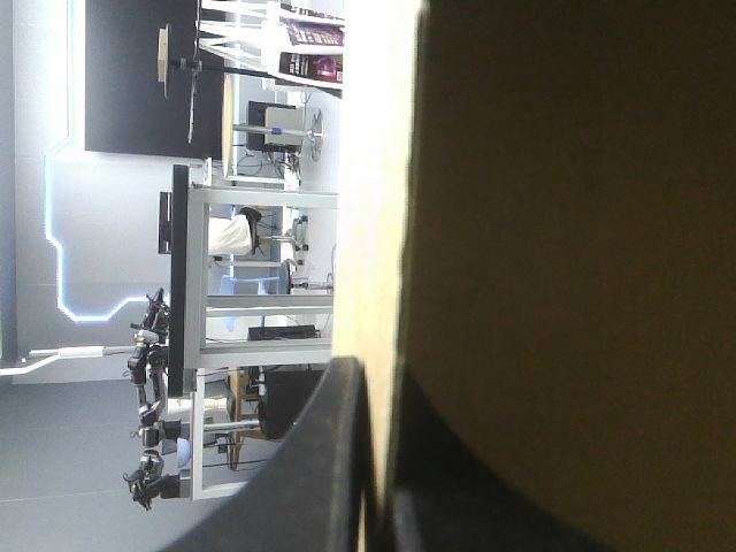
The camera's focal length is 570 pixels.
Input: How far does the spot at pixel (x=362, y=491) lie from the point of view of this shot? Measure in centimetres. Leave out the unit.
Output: 9.1
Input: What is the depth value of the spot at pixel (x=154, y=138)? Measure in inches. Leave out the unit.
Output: 160.0
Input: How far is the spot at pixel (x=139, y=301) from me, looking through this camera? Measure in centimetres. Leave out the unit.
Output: 442.1
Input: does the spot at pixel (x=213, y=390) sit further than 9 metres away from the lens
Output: No.
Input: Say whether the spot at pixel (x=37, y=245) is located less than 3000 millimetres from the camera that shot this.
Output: No.
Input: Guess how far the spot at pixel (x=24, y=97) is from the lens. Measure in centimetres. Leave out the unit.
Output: 393.3
